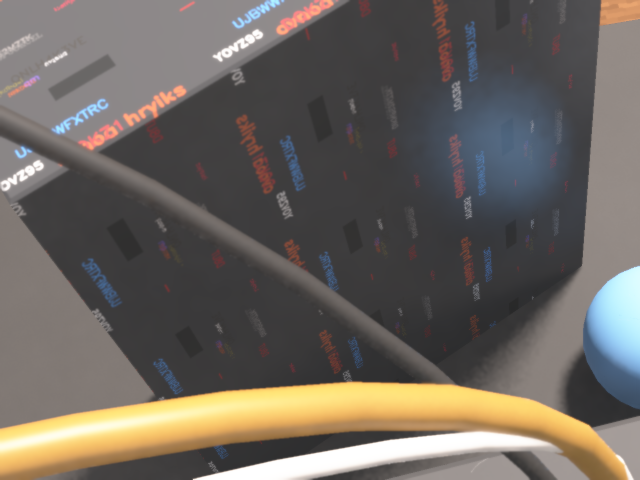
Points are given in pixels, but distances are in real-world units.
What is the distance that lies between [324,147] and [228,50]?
0.045 metres

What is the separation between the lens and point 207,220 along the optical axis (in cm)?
19.7

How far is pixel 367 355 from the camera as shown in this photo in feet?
1.200

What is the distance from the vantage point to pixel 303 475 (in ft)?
0.557

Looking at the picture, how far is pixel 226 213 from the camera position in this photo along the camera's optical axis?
10.46 inches

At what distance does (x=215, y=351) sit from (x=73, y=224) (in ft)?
0.274

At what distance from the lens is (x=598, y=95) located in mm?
457

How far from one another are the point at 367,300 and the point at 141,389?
0.126m

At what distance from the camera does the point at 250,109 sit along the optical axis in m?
0.243

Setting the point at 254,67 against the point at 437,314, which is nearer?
the point at 254,67

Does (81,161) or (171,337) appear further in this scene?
(171,337)

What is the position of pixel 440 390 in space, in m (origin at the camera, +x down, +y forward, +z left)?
(0.027, 0.190, -0.022)

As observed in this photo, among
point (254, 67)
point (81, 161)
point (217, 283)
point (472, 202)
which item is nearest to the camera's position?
point (81, 161)

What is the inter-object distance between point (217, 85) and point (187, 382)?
11.1cm

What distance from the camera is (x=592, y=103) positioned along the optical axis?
1.081 feet

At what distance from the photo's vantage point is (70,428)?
0.516ft

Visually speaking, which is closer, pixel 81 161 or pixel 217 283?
pixel 81 161

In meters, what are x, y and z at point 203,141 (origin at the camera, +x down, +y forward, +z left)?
(-0.022, 0.242, 0.026)

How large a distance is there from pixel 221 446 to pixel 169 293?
9.5 cm

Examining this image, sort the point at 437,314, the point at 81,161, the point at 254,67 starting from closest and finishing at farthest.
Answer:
the point at 81,161 < the point at 254,67 < the point at 437,314

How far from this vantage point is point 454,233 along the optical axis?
13.35 inches

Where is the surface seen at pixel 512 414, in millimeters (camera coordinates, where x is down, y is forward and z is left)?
(33, 199, -36)

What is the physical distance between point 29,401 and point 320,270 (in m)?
0.175
